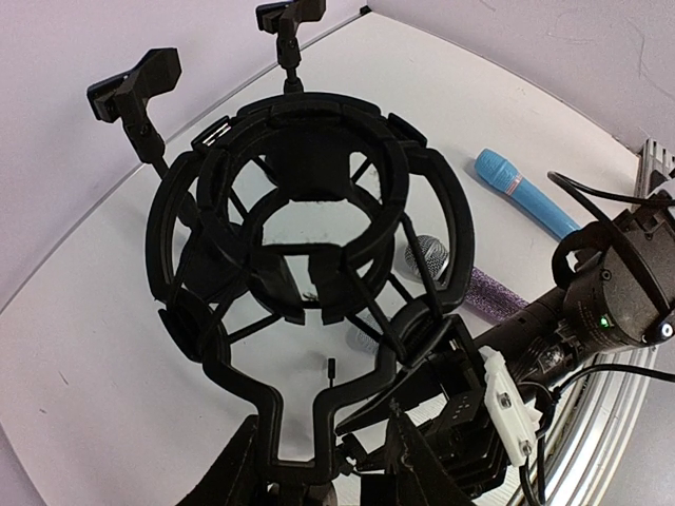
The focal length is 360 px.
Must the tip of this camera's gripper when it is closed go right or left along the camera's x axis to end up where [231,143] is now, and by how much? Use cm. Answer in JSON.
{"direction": "left", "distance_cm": 2.8}

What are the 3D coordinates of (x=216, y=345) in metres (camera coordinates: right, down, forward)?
(-0.029, 0.026, 0.088)

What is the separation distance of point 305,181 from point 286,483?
3.48 inches

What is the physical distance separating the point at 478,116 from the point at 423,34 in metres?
0.291

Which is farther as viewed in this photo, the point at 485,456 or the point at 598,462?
the point at 598,462

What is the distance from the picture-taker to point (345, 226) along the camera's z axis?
0.467m

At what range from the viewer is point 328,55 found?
2.154 feet

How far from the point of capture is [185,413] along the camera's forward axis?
1.184ft

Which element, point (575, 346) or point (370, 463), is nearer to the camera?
point (575, 346)

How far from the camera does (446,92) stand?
59.9 centimetres

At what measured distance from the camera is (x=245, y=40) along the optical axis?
582mm

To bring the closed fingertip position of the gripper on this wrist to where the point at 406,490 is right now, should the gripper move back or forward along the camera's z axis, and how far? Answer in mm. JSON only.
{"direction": "back", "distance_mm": 27}

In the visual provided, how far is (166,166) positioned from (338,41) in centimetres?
56.7

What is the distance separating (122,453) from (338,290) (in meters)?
0.419

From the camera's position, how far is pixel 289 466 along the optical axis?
7.6cm

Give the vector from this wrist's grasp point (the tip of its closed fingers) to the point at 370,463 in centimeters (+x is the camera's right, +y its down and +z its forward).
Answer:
(2.8, 8.6, 10.7)

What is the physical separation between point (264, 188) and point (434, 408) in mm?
363

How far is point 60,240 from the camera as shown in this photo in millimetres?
481

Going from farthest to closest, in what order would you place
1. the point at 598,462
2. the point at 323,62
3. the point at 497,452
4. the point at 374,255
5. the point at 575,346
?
the point at 323,62
the point at 598,462
the point at 575,346
the point at 497,452
the point at 374,255

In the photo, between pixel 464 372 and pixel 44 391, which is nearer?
pixel 464 372

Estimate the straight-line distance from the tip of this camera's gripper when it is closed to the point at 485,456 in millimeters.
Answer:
65

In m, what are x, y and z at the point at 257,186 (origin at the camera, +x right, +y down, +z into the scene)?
(-0.100, -0.087, 0.503)

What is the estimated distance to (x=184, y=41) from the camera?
483 millimetres

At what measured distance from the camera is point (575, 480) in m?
0.293

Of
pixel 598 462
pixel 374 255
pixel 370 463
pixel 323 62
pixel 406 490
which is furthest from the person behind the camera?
pixel 323 62

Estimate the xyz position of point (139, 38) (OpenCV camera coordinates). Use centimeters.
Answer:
(-27.6, -30.6, 41.7)

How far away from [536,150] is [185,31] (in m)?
0.616
